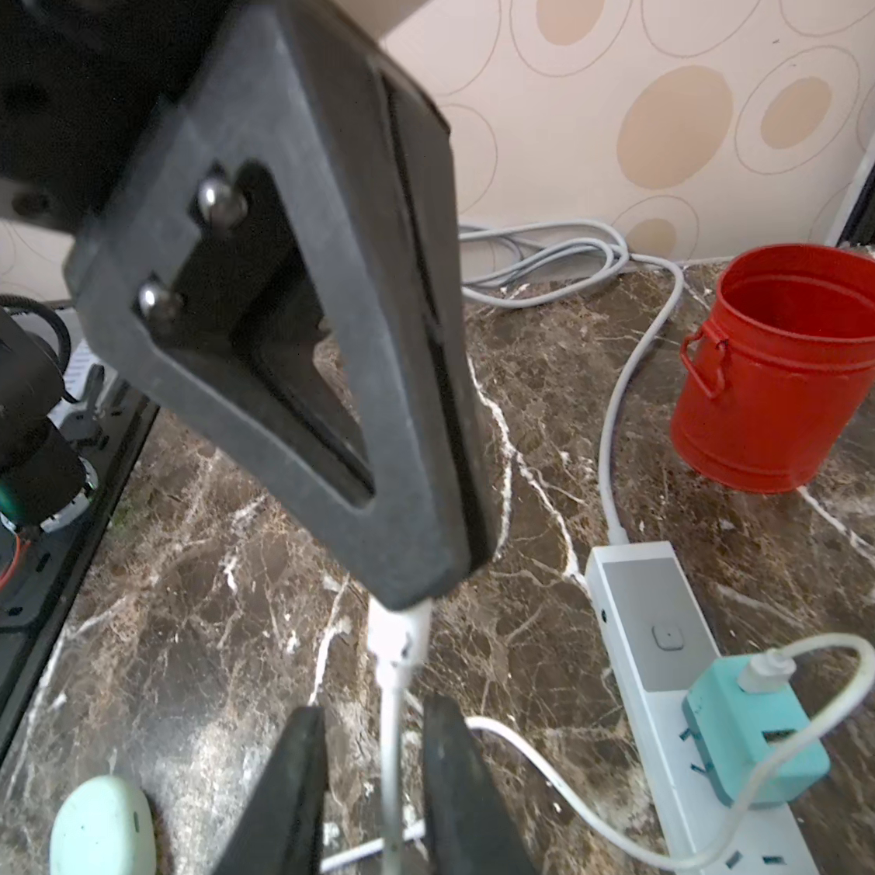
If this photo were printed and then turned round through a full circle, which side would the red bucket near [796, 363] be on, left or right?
right
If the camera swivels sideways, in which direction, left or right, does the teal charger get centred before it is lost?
right
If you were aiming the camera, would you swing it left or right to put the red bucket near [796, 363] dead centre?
right
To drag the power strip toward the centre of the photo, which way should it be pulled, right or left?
left
